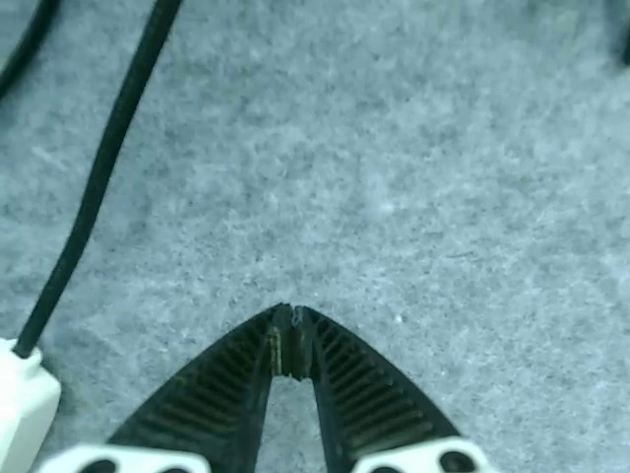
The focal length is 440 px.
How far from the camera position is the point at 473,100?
123 millimetres

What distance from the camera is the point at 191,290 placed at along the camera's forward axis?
0.460 feet

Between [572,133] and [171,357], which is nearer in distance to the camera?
[572,133]

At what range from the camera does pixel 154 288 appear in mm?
141

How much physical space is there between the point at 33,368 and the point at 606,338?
181mm

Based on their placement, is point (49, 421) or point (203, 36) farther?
point (49, 421)

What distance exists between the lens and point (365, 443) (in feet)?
0.267

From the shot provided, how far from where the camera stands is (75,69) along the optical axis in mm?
127

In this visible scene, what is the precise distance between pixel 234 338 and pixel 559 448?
115mm

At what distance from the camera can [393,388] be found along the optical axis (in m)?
0.095

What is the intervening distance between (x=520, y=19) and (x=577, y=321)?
89 mm

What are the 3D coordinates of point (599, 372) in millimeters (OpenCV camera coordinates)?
(85, 43, 139)

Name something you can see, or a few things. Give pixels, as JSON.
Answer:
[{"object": "black cord", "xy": [99, 187]}]

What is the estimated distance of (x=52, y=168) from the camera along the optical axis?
5.25 inches

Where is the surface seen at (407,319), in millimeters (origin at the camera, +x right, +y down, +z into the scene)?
(25, 26, 139)

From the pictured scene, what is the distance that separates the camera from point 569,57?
11.9 cm

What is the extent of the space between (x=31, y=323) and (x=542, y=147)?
0.535 feet

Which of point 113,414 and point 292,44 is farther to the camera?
point 113,414
